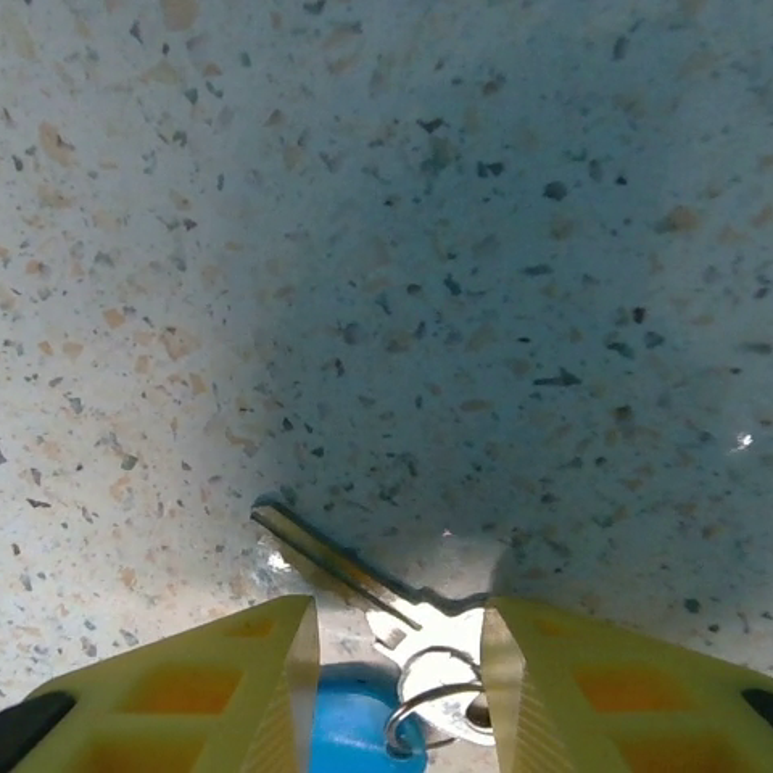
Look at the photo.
Distance from the fingertips to the key: 0.7 cm.
